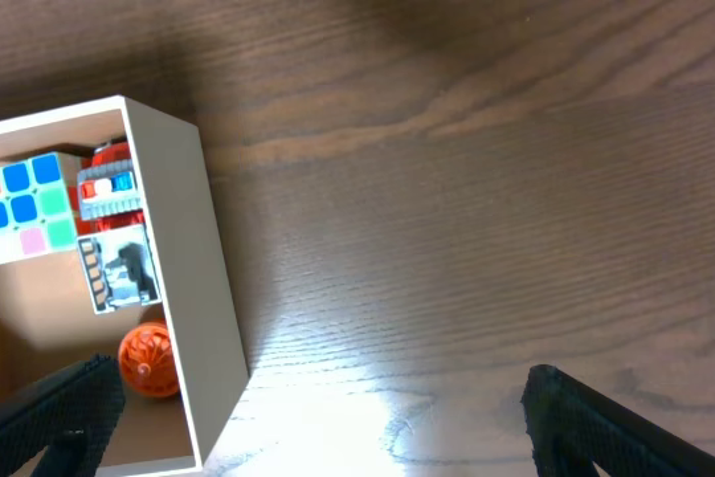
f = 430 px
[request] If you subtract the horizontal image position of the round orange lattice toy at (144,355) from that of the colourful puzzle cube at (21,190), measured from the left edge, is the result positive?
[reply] No.
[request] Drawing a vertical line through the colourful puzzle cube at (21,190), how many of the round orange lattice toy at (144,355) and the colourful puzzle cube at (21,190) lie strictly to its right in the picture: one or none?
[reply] One.
